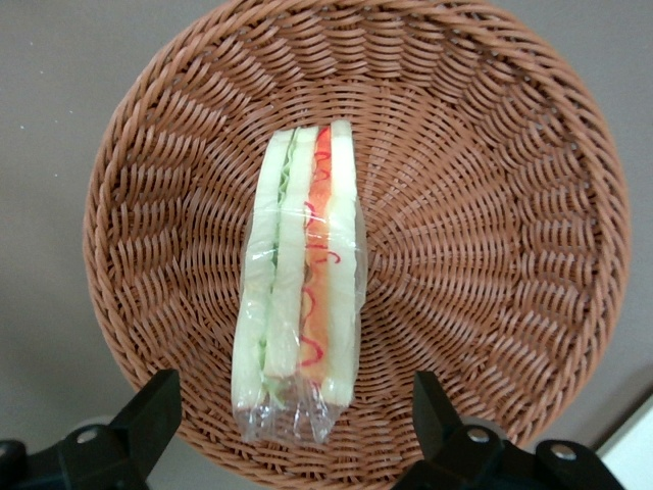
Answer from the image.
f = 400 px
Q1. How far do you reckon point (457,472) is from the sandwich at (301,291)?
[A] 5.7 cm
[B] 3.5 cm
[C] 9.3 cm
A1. C

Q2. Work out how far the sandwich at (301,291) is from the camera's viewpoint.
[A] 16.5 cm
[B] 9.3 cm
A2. A

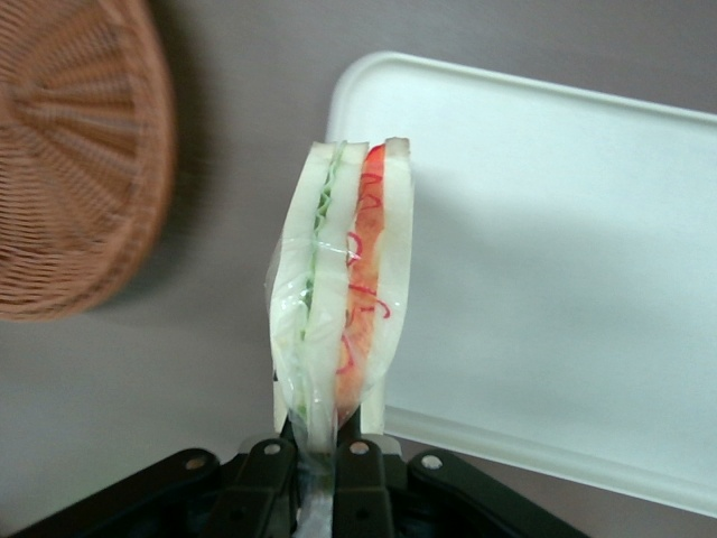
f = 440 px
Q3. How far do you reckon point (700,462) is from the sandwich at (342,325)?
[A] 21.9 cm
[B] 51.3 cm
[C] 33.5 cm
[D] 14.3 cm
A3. C

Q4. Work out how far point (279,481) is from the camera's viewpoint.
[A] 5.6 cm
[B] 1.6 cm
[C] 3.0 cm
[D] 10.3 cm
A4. D

